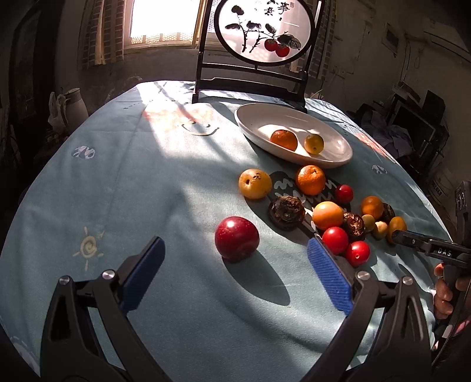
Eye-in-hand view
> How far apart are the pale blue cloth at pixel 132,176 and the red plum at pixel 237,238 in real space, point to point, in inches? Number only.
6.3
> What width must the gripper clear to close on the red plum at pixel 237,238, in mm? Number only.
38
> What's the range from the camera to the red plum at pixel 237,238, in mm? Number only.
143
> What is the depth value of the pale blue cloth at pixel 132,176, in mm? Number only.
209
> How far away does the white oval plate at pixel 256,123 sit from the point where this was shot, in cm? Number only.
37.8
